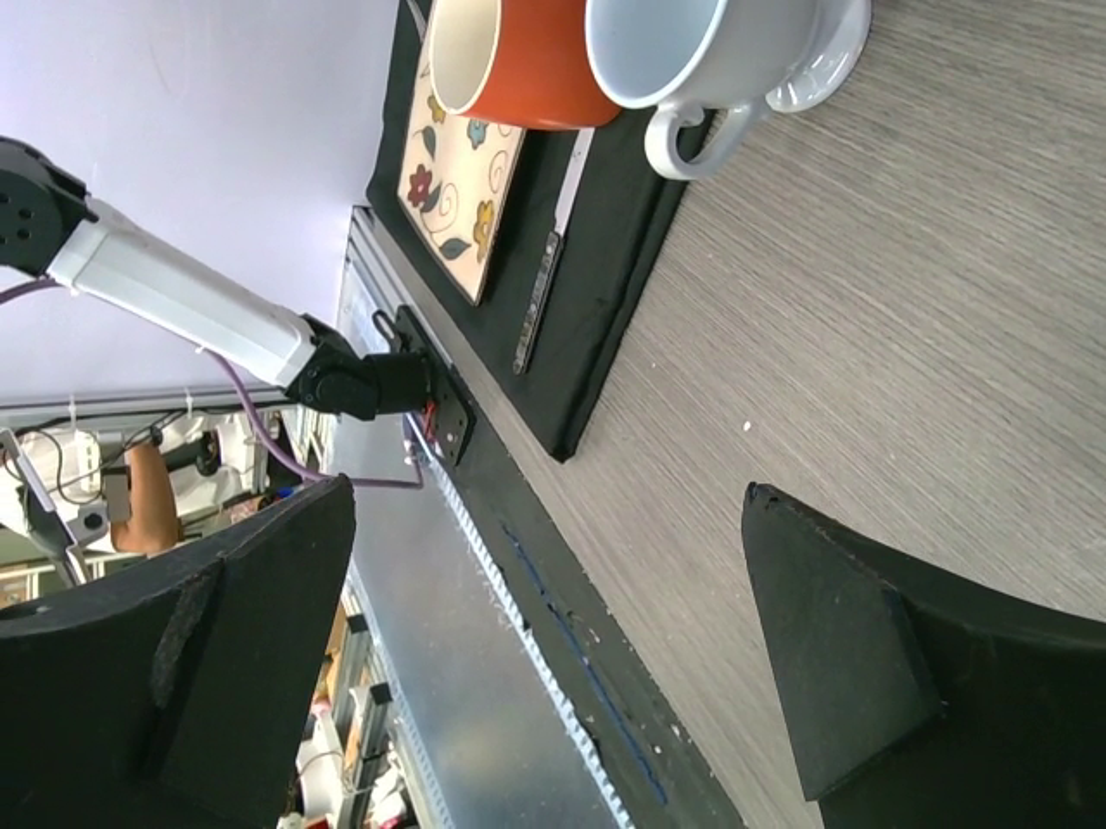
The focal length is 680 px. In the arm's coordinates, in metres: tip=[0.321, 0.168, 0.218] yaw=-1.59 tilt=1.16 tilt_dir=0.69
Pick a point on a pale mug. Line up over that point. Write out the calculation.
Pale mug: pixel (704, 68)
Spot straight below the gripper: (978, 433)
Offset right in the picture ≈ -0.065 m
Offset up in the picture ≈ 0.136 m
Picture right, in the arm's axes = (cos(yaw), sin(yaw)) = (cos(-1.59), sin(-1.59)) = (-0.019, -1.000)
Picture up, in the arm's axes = (-sin(yaw), cos(yaw)) = (1.000, -0.019)
Move = offset right · picture right + offset up · picture up = -0.065 · (-0.019, -1.000) + 0.136 · (1.000, -0.019) = (0.137, 0.062) m
New position = tip + move = (0.321, 0.168) + (0.137, 0.062) = (0.458, 0.230) m
Distance to move = √(0.137² + 0.062²) = 0.150 m
Already lined up (within 0.02 m)? 0.150 ≥ 0.02, so no
